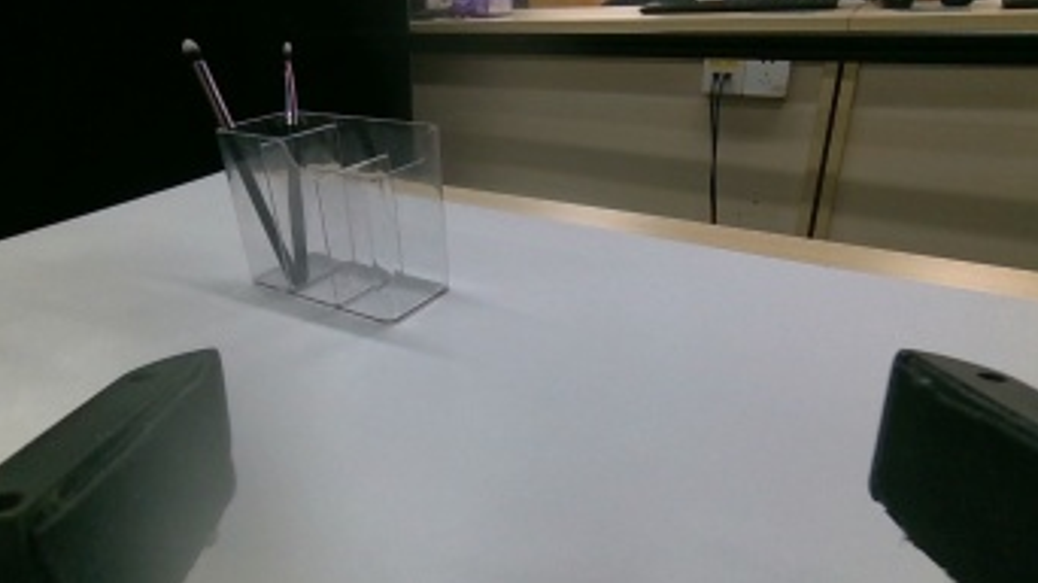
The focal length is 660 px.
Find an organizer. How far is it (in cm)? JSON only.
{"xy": [341, 217], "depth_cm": 35.5}
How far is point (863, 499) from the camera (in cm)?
23.6
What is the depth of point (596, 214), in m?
0.59
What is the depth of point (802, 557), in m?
0.21
